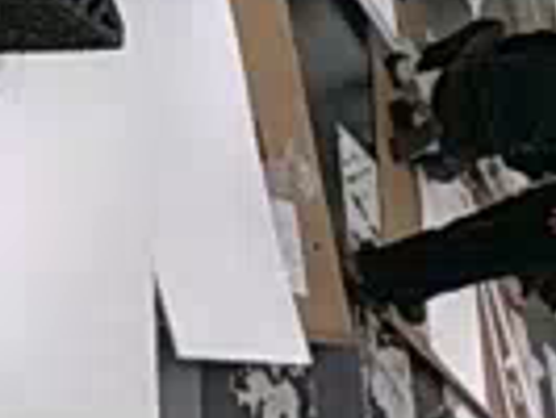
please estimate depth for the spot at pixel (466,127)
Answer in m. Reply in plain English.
It's 3.50 m away.
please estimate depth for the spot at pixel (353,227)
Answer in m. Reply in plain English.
It's 3.06 m away.
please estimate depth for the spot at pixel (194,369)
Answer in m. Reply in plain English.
It's 2.04 m away.
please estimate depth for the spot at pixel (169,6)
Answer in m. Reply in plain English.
It's 2.36 m away.
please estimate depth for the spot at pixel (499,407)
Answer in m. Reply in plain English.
It's 3.92 m away.
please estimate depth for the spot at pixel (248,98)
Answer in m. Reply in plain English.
It's 2.62 m away.
